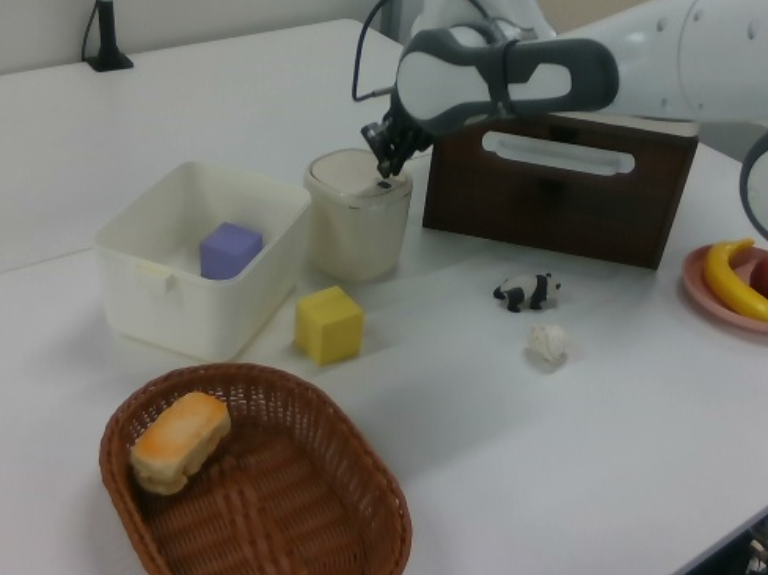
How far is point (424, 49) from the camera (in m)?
0.912
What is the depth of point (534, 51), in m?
0.818
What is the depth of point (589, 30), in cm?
79.7
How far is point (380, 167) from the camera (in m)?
1.223
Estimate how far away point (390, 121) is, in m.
1.142
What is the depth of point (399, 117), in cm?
112.6
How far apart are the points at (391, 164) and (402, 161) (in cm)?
1.9
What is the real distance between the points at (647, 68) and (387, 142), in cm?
47.8
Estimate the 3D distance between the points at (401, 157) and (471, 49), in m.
0.357
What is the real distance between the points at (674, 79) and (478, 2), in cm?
27.7
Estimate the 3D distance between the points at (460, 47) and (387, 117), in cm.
26.6
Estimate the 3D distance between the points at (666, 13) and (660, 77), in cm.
5.1
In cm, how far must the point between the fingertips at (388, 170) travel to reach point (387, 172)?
2.1
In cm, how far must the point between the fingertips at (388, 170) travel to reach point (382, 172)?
2.2
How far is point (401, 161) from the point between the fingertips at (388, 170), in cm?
2.7
